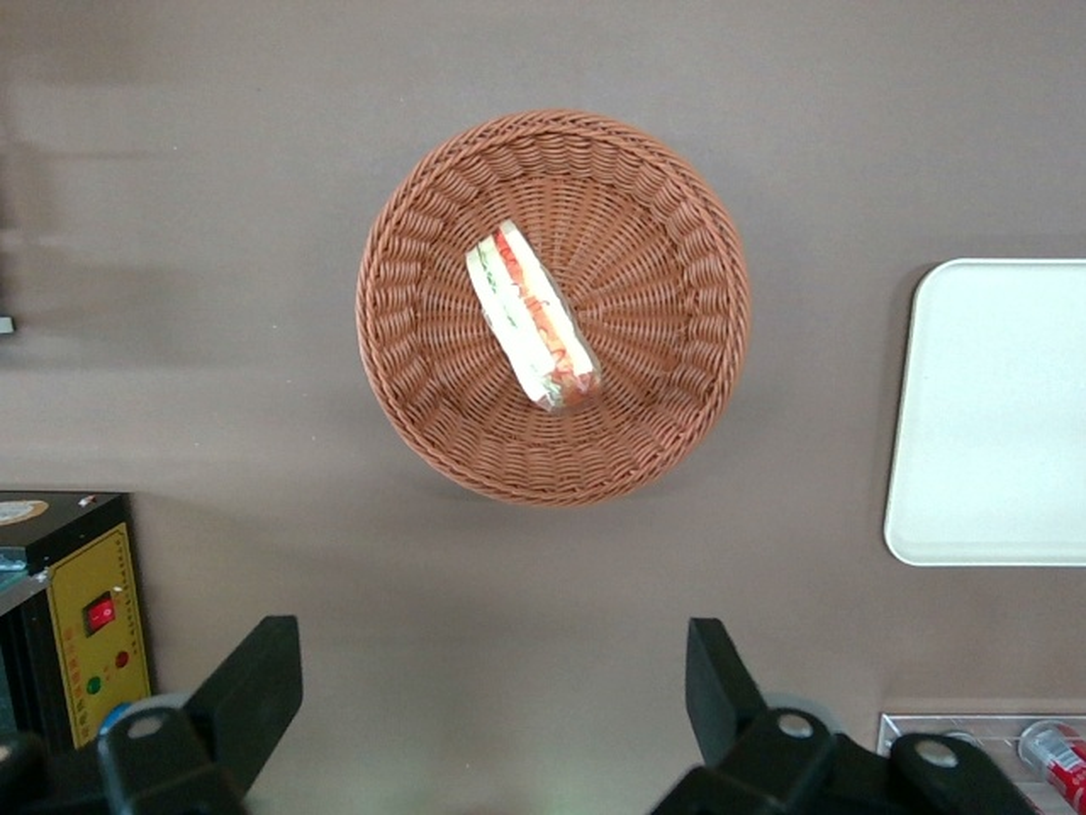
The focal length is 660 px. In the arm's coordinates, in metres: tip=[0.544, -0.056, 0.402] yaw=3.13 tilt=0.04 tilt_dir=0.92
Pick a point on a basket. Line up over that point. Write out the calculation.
Basket: at (679, 204)
Going straight down, the gripper lands at: (542, 384)
Offset right in the picture ≈ 0.103 m
Offset up in the picture ≈ 0.140 m
Picture right, in the arm's axes = (cos(yaw), sin(yaw)) = (cos(3.13), sin(3.13)) = (-1.000, 0.012)
Picture up, in the arm's axes = (-sin(yaw), cos(yaw)) = (-0.012, -1.000)
Move = offset right × picture right + offset up × picture up = 0.103 × (-1.000, 0.012) + 0.140 × (-0.012, -1.000) = (-0.105, -0.139) m
New position = tip + move = (0.544, -0.056) + (-0.105, -0.139) = (0.439, -0.195) m
Length of the move = √((-0.105)² + (-0.139)²) = 0.174 m
Already lined up (within 0.02 m)? 0.174 ≥ 0.02, so no
